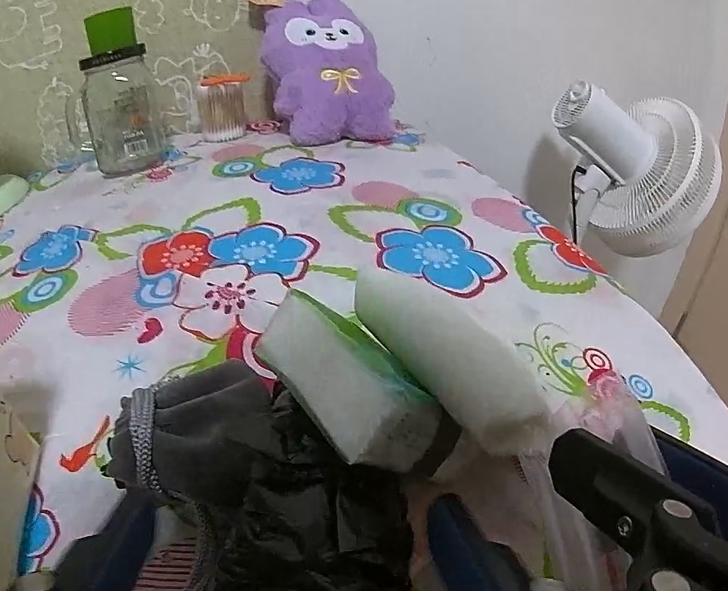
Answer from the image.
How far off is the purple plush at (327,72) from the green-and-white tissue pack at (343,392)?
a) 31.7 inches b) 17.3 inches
b)
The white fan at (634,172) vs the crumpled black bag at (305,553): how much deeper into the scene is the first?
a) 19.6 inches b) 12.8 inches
a)
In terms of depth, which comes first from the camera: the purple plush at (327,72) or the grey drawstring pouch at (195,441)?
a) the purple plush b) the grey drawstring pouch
b)
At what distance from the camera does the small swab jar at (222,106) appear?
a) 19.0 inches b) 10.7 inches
a)
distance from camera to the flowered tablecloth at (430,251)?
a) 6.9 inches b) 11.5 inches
b)
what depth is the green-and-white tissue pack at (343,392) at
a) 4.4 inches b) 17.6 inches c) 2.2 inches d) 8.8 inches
a)
